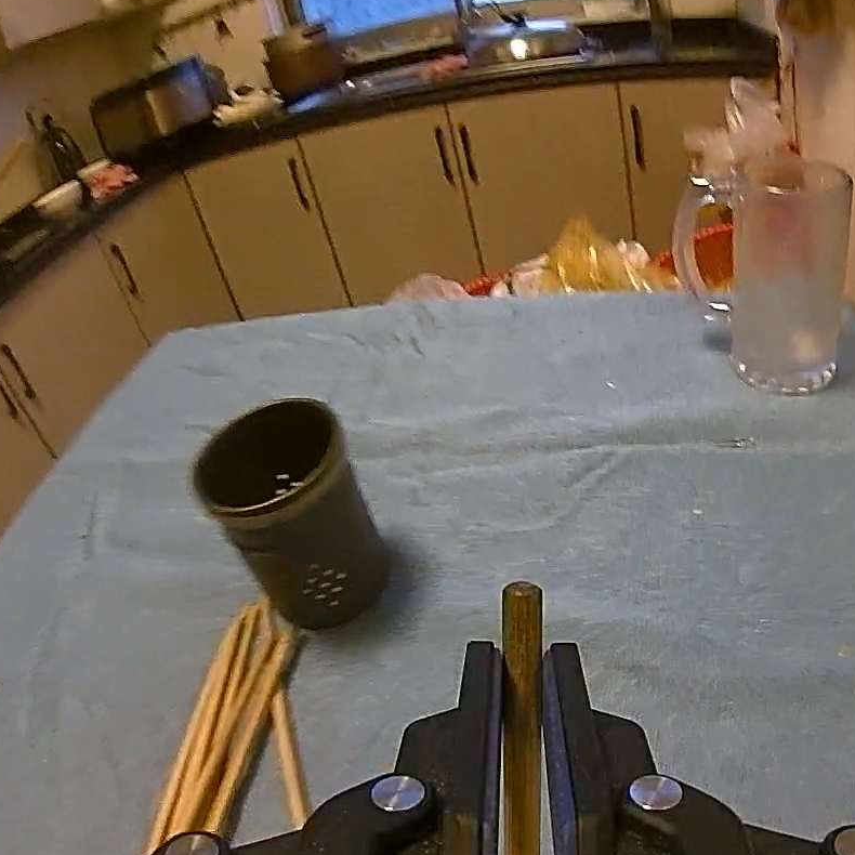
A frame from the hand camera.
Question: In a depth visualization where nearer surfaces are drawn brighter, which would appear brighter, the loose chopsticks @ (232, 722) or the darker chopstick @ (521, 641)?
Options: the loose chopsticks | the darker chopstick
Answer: the darker chopstick

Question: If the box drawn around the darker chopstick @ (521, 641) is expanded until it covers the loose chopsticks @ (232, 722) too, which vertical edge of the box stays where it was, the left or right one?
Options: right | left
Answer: right

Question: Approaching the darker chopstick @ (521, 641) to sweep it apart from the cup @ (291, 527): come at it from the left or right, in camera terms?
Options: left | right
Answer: left

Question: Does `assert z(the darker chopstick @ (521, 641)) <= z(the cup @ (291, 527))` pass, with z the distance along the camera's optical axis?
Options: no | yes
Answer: yes

